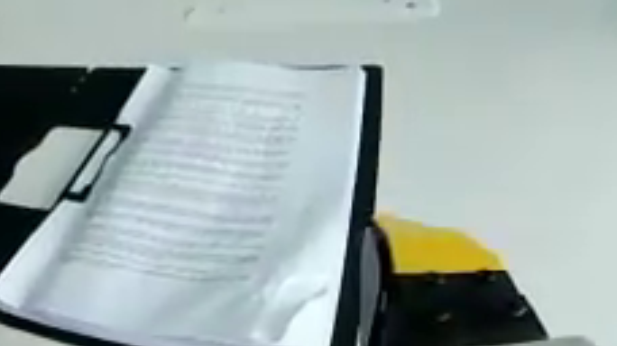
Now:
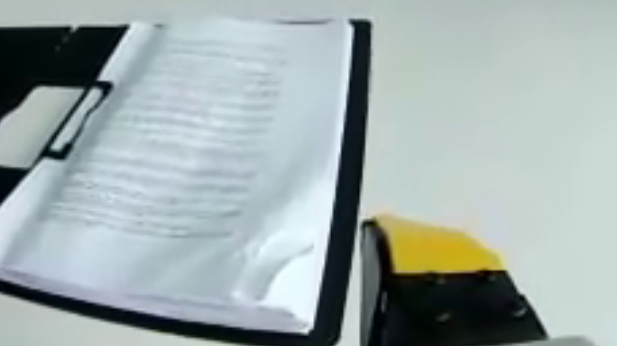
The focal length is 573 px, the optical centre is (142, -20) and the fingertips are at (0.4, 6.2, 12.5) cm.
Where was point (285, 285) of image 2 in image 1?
[301, 326]
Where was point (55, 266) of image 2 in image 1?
[77, 306]
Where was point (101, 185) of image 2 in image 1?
[121, 228]
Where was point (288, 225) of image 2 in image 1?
[302, 269]
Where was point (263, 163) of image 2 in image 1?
[279, 208]
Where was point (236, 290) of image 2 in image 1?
[255, 331]
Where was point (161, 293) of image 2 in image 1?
[180, 333]
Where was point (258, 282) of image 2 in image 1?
[275, 324]
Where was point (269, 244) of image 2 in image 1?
[285, 287]
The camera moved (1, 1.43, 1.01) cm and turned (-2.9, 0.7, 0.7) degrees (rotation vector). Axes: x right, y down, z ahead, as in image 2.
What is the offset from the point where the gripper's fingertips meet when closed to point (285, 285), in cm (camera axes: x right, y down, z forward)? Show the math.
Match in image 1: (301, 326)
Lens distortion: too large to triangulate
Depth by eye ≈ 25.8 cm
Right of the camera ≈ 7.3 cm
Down from the camera ≈ 15.7 cm
From the fingertips = (right, down, depth) - fingertips = (7.3, 15.7, 25.8) - (0.4, 6.2, 12.5) = (6.9, 9.5, 13.3) cm
Between the fingers? no
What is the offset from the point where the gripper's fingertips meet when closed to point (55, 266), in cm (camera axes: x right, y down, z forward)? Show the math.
Match in image 1: (77, 306)
Lens distortion: too large to triangulate
Depth by eye ≈ 30.4 cm
Right of the camera ≈ -5.1 cm
Down from the camera ≈ 16.8 cm
From the fingertips = (right, down, depth) - fingertips = (-5.1, 16.8, 30.4) - (0.4, 6.2, 12.5) = (-5.5, 10.6, 17.9) cm
Between the fingers? no
